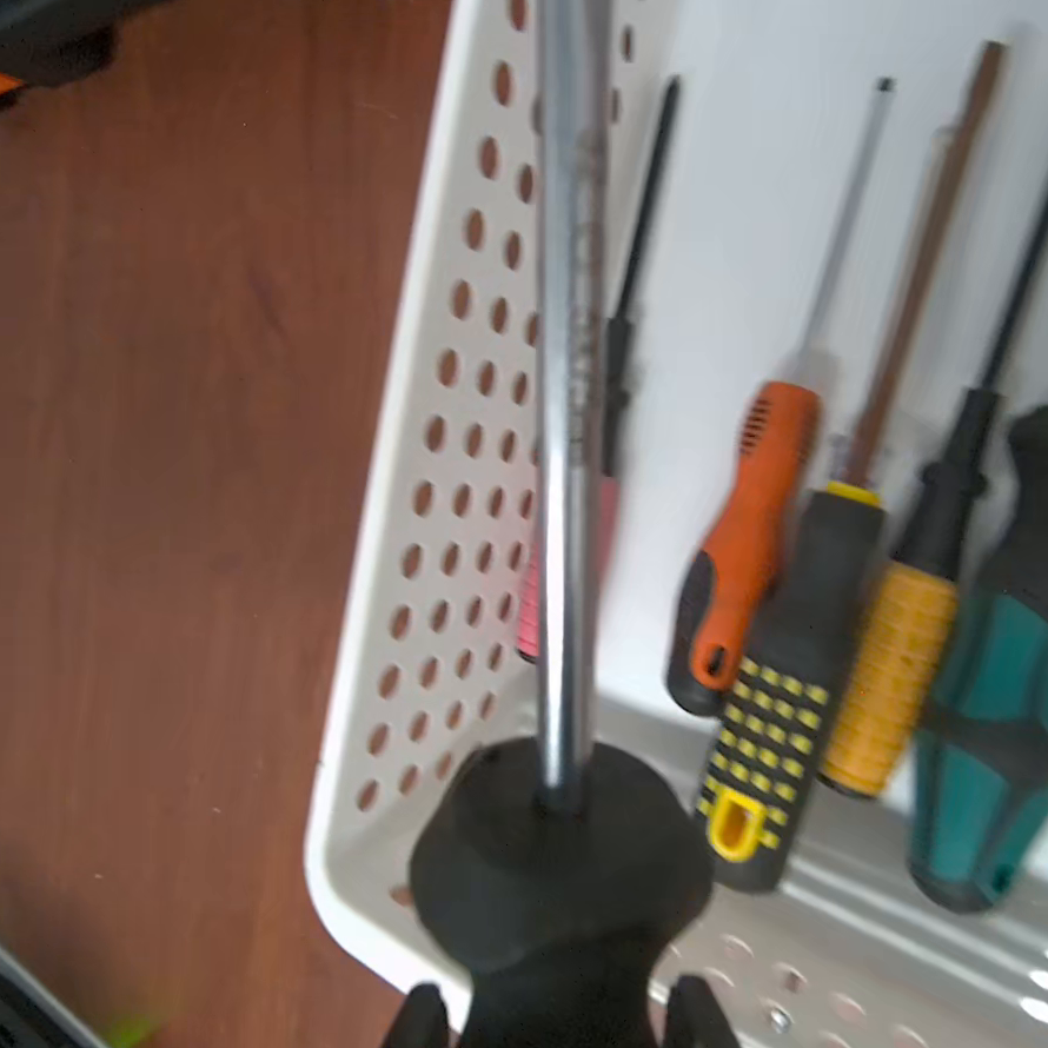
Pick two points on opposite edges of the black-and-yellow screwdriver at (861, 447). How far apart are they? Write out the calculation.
True size ≈ 19.5 cm
Edge pixels: (726, 883), (986, 45)
Size in pixels = √((986 - 726)² + (883 - 45)²) = 877 px
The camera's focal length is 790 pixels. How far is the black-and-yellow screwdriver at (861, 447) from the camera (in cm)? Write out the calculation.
Distance from the camera = focal length × true size / size in pixels = 790 × 19.5 / 877 = 17.6 cm
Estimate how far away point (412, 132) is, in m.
0.280
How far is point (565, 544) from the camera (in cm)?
7.0
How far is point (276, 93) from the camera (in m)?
0.310
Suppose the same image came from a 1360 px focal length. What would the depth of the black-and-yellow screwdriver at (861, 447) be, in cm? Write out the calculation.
Distance from the camera = focal length × true size / size in pixels = 1360 × 19.5 / 877 = 30.2 cm
